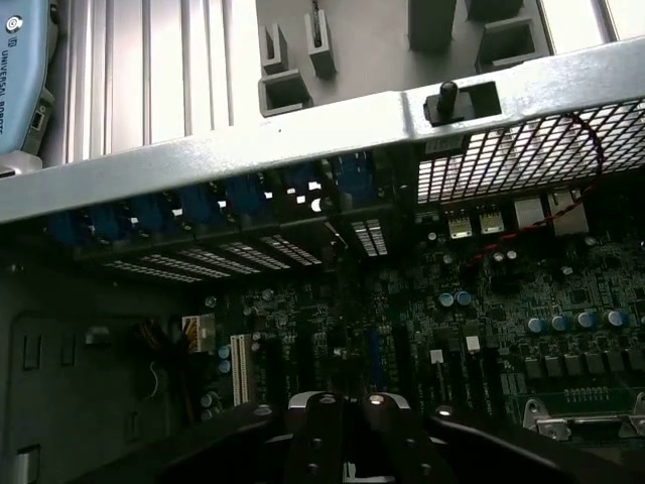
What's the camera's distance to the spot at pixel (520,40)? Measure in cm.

roughly 25.4 cm

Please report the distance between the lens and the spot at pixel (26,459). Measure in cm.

roughly 15.0 cm

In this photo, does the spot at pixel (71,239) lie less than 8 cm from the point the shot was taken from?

nope

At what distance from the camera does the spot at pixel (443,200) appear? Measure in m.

roughly 0.216 m

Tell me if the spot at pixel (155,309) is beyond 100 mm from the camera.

yep

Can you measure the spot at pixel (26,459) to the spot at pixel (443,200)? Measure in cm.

roughly 21.9 cm

